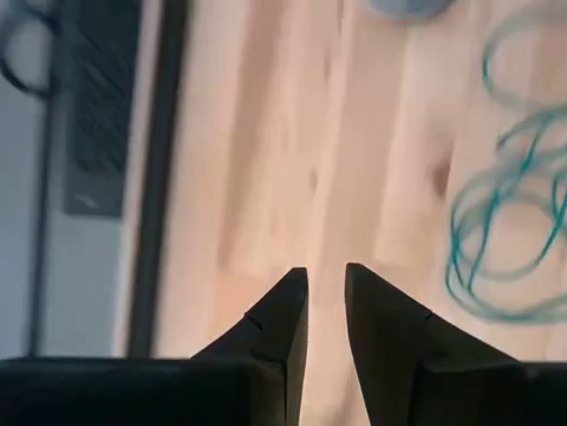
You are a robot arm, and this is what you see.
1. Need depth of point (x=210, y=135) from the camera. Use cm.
33.2 cm
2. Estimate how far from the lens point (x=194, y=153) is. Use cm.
33.8 cm
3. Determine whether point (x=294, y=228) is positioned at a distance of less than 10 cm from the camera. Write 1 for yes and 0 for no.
0
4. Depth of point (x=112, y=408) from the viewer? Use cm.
3.5 cm
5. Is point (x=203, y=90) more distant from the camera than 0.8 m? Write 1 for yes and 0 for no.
0
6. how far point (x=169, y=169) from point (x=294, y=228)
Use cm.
12.5 cm
